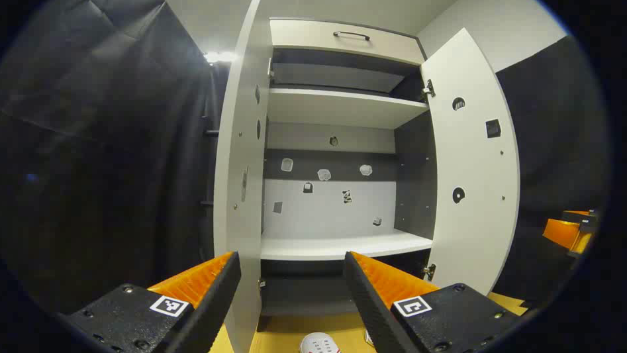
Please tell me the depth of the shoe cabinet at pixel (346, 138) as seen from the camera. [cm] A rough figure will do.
I'd estimate 74 centimetres.
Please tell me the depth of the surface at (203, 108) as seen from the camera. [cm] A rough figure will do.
I'd estimate 94 centimetres.
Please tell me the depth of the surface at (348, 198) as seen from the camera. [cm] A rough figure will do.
I'd estimate 75 centimetres.
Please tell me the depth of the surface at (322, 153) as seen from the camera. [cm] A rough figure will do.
I'd estimate 73 centimetres.
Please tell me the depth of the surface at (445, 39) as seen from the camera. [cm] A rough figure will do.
I'd estimate 157 centimetres.
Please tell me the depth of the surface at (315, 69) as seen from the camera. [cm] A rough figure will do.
I'd estimate 58 centimetres.
